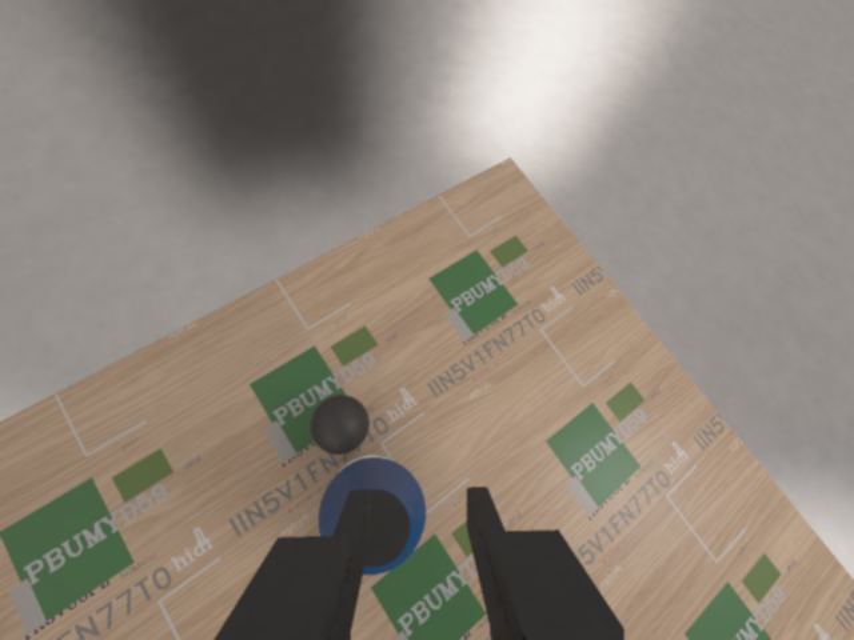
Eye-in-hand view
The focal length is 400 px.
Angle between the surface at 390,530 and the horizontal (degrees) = 0
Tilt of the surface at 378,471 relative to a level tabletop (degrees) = 60
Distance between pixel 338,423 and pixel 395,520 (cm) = 11
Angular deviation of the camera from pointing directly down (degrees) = 20
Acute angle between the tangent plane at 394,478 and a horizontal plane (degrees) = 60
